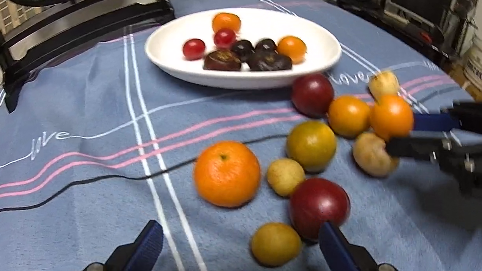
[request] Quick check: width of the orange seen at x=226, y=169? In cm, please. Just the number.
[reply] 4.2
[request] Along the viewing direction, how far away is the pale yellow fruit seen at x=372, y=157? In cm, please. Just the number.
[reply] 15.4
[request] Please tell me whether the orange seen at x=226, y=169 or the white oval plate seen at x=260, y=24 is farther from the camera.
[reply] white oval plate
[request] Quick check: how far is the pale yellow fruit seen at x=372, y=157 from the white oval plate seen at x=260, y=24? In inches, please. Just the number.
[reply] 11.8
